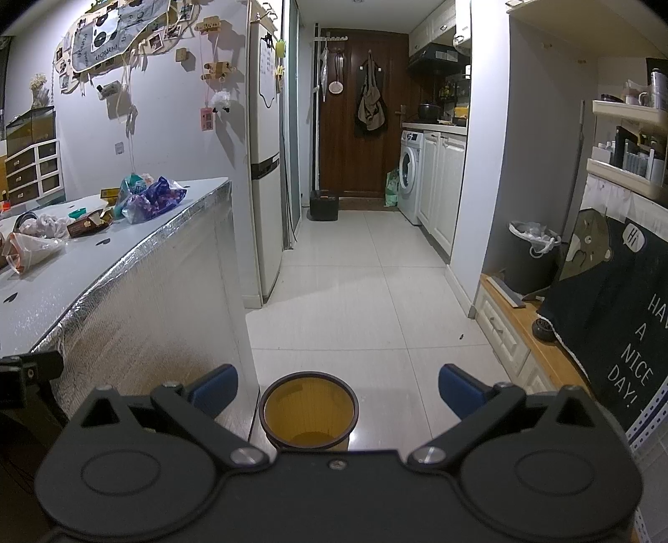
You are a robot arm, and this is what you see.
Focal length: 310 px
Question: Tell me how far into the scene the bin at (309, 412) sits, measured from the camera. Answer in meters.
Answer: 0.90 m.

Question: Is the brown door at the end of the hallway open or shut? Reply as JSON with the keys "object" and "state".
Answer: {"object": "brown door", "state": "shut"}

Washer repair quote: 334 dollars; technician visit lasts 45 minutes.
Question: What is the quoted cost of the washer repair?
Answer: The washer repair is quoted at 334 dollars.

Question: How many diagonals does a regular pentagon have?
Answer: A regular pentagon has five diagonals.

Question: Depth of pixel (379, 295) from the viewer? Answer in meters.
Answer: 1.69 m.

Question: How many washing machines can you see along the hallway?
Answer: There is one washing machine.

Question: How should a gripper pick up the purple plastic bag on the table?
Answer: Pinch a gathered fold of the plastic gently and lift slowly, in case something loose is inside.

